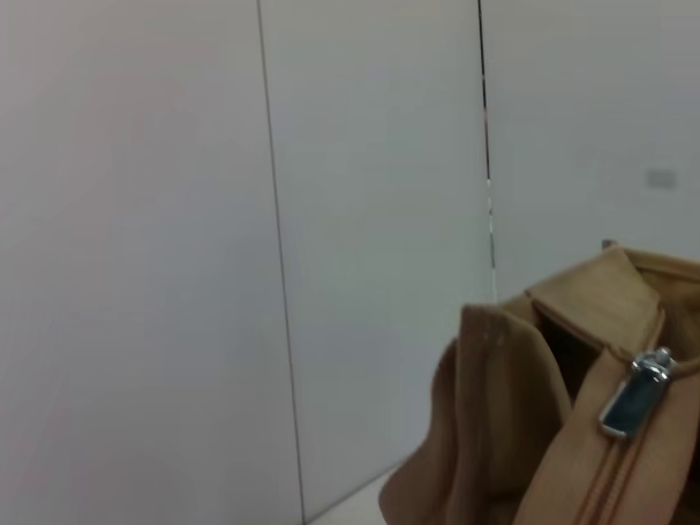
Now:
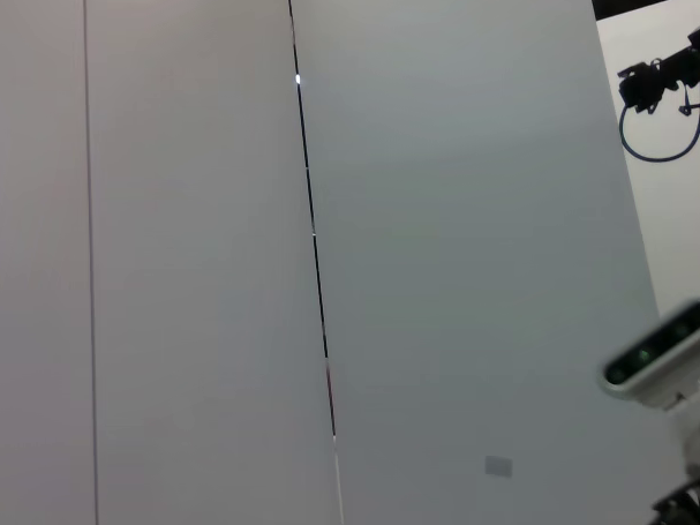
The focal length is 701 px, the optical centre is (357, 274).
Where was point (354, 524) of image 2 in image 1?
[504, 234]
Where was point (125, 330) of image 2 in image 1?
[290, 15]
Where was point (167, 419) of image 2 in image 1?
[332, 110]
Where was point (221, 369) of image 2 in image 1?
[381, 68]
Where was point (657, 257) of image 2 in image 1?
out of view
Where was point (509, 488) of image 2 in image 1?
[670, 202]
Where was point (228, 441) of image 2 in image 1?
[388, 140]
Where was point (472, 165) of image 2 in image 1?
out of view
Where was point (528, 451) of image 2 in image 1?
[698, 164]
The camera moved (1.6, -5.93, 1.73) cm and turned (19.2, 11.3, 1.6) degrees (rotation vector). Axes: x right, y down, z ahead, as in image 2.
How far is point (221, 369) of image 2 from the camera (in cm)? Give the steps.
Match in image 1: (381, 68)
Lens distortion: small
With the camera's turn undone = (381, 68) rotated by (-19.2, -11.3, -1.6) degrees = (240, 310)
Parallax in y = 310 - 369 = -59 px
Pixels from centre = 310 - 274 = 36 px
Depth = (focal length * move down - pixels from centre * move ahead) / parallax = (701 * (-5.93) - 36 * 1.73) / (-59) = (-4156.93 - 62.28) / (-59) = -4219.21 / (-59) = 71.5 cm
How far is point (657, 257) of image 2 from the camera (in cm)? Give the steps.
Match in image 1: out of view, so can't triangulate
Depth by eye ≈ 223.5 cm
